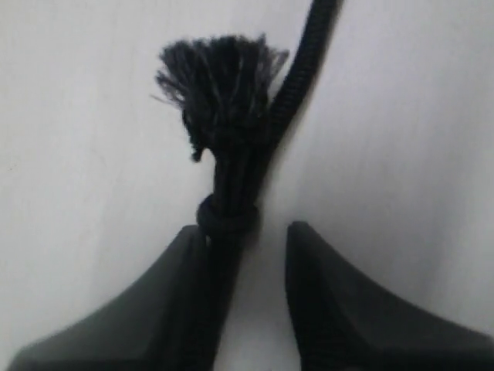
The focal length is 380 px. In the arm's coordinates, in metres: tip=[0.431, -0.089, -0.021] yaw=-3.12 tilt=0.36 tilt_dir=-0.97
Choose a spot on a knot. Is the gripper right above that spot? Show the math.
Knot: pixel (214, 224)
Spot straight below the gripper: (262, 249)
Gap right in the picture ≈ -0.015 m
Gap up in the picture ≈ 0.011 m
Picture right, in the arm's axes = (cos(yaw), sin(yaw)) = (cos(-3.12), sin(-3.12)) = (-1.000, -0.022)
Picture up, in the arm's axes = (-sin(yaw), cos(yaw)) = (0.022, -1.000)
Move = gap right * picture right + gap up * picture up = -0.015 * (-1.000, -0.022) + 0.011 * (0.022, -1.000) = (0.015, -0.011) m
Goal = tip + move = (0.431, -0.089) + (0.015, -0.011) = (0.446, -0.100) m
Distance to move = sqrt(0.015^2 + (-0.011)^2) = 0.019 m
Lined up (within 0.02 m)? 0.019 < 0.02, so yes
